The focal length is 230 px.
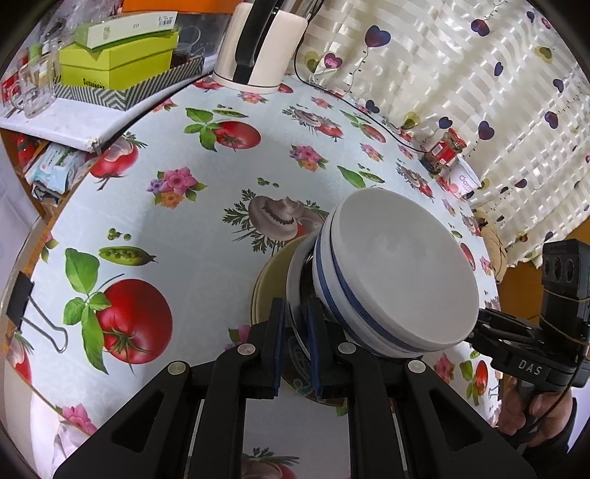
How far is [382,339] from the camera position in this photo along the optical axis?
90 mm

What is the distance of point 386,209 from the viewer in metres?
0.130

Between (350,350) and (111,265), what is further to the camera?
(111,265)

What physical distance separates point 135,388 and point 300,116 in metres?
0.438

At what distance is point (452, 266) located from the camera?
0.117 meters

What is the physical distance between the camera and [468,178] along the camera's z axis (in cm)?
45.5

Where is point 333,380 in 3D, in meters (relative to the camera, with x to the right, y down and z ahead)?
(0.013, 0.044, 0.066)

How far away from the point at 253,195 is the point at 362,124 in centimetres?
38.9

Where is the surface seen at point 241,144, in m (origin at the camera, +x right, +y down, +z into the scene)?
(-0.066, -0.132, 0.264)

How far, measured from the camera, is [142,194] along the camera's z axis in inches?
7.19

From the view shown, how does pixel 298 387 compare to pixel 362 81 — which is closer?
pixel 298 387

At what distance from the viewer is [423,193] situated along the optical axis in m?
0.412

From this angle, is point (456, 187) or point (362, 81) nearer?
point (362, 81)

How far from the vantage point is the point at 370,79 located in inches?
17.46

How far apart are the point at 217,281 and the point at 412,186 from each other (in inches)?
15.81

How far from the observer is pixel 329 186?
0.287 meters

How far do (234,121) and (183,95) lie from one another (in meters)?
0.112
